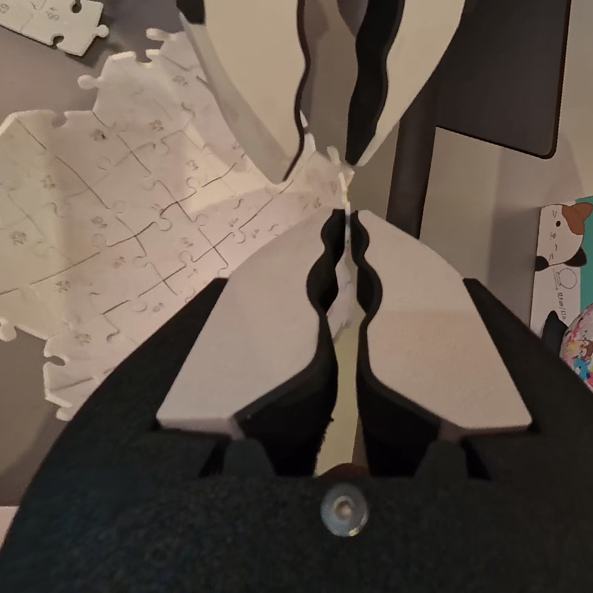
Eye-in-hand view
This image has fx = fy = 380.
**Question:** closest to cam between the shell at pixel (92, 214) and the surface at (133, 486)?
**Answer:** surface at (133, 486)

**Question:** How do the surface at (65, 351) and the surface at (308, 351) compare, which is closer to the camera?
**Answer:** surface at (308, 351)

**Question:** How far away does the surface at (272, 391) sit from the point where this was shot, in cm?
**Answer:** 7

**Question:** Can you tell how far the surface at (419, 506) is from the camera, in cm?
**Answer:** 5

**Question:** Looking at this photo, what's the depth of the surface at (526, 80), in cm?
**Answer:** 23

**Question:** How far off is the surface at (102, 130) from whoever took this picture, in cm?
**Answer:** 16

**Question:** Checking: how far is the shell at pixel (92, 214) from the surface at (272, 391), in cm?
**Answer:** 14

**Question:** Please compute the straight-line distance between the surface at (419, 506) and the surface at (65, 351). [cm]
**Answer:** 14

